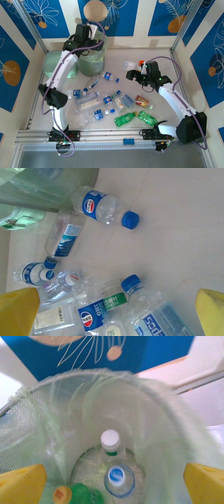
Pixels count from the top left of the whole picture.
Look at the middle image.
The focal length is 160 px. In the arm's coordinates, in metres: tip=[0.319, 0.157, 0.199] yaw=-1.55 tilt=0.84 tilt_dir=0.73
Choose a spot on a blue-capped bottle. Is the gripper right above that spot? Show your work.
Blue-capped bottle: at (156, 312)
Where the gripper would land: (187, 275)
Error right in the image ~ -0.030 m
Error up in the image ~ -0.047 m
Image right, in the arm's axes = (cos(yaw), sin(yaw)) = (cos(-1.55), sin(-1.55)) = (0.021, -1.000)
Image up, in the arm's axes = (-sin(yaw), cos(yaw)) = (1.000, 0.021)
Move = error right * image right + error up * image up = -0.030 * (0.021, -1.000) + (-0.047) * (1.000, 0.021) = (-0.048, 0.029) m
New position = tip + move = (0.319, 0.157) + (-0.048, 0.029) = (0.271, 0.186) m
Distance to move = sqrt((-0.048)**2 + 0.029**2) = 0.056 m
Lined up (within 0.02 m)? 0.056 >= 0.02, so no
